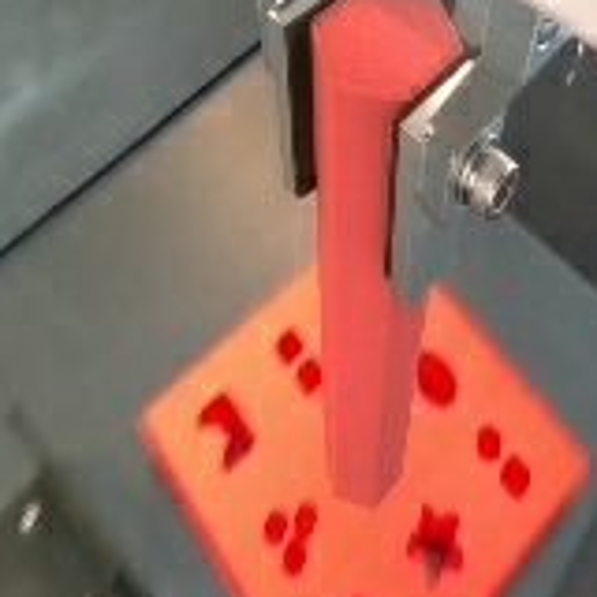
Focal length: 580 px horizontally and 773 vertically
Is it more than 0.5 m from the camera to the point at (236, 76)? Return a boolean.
True

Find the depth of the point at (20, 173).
0.56 m

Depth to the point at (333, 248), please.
0.15 m

